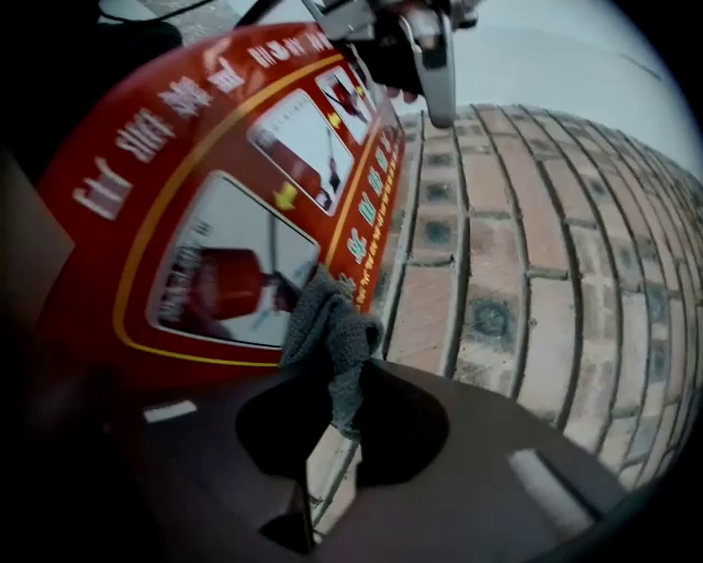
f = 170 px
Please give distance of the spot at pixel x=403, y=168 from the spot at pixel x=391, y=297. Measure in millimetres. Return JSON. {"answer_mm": 206}
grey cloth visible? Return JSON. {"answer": true}
